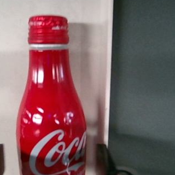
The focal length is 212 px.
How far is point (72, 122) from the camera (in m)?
0.142
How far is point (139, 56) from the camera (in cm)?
16.5
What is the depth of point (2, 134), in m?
0.200
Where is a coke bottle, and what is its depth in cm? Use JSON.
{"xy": [51, 129], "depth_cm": 13.8}
